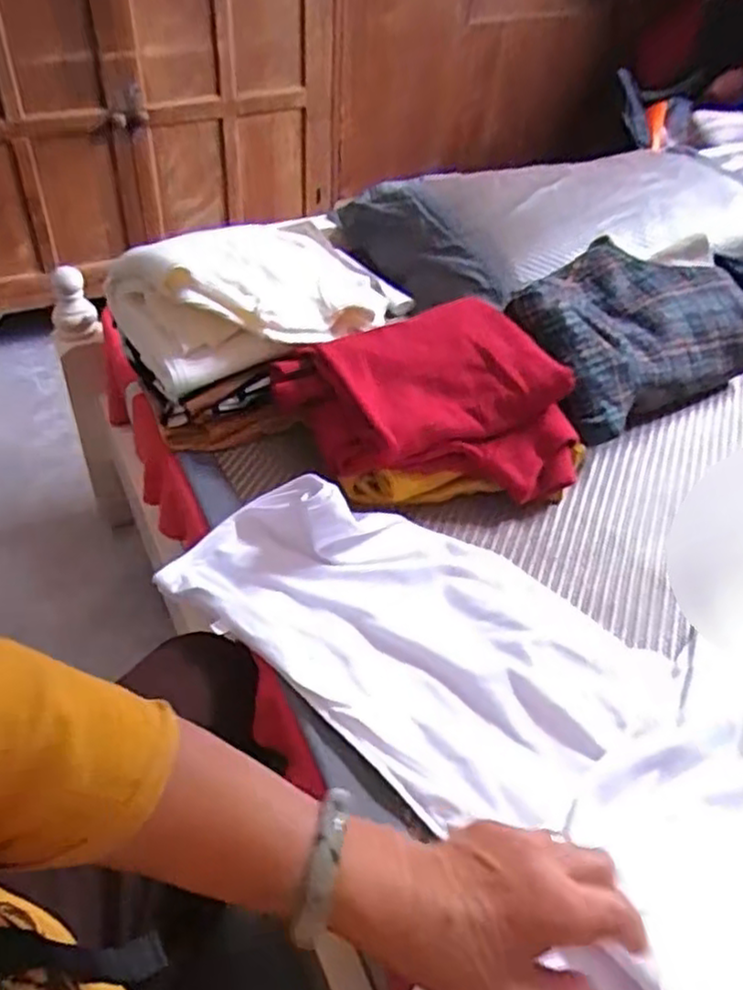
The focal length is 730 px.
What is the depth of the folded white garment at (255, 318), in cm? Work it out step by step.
Edge pixels: (156, 387), (407, 295)
True span ≈ 29.3 cm
Span in pixels = √((407 − 156)² + (387 − 295)²) = 267 px
Depth = focal length × true span ÷ span in pixels = 730 × 29.3 ÷ 267 = 80.1 cm
